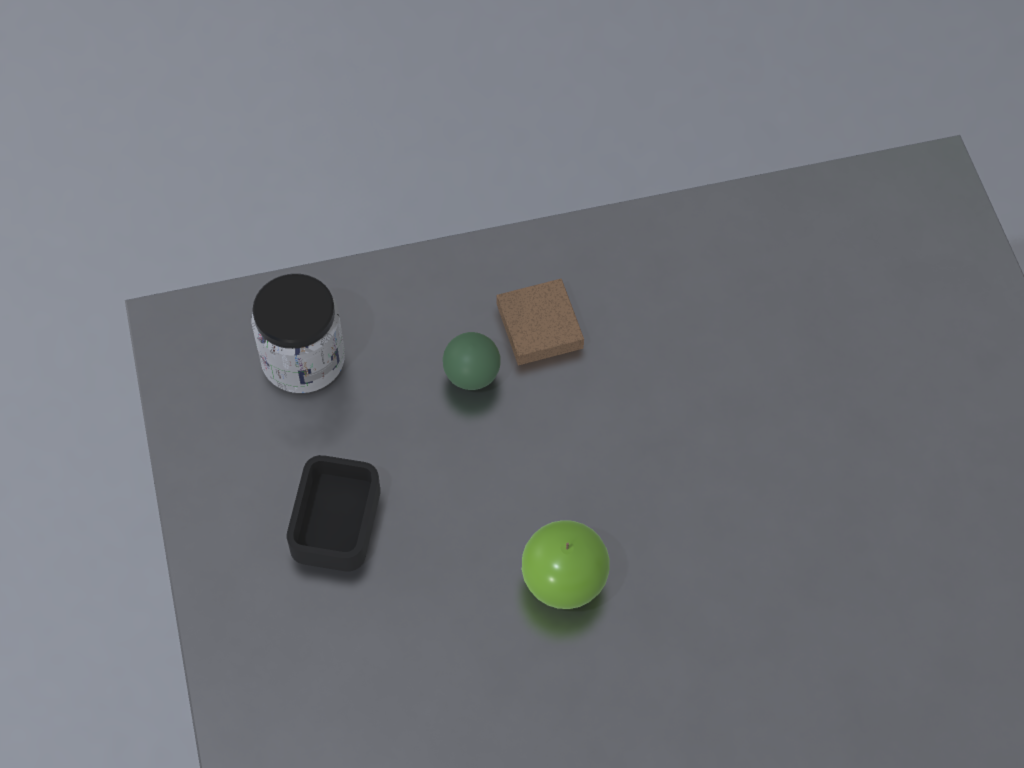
**Work out how far the spot at pixel (x=552, y=204) is from the camera's viewpoint.**
285 cm

**What's the depth of the box located at (x=540, y=321) in this frame?**
173 cm

**How far is it from the spot at pixel (x=270, y=631) over to the box located at (x=540, y=321)?**
41 cm

**Please tell me the depth of the jar located at (x=298, y=333) as seen from the camera.**
163 cm

**In the actual world, the jar located at (x=298, y=333) is how far from the ball located at (x=471, y=361)?**
17 cm

**What is the distance between the camera and the spot at pixel (x=270, y=631)?**
159 cm

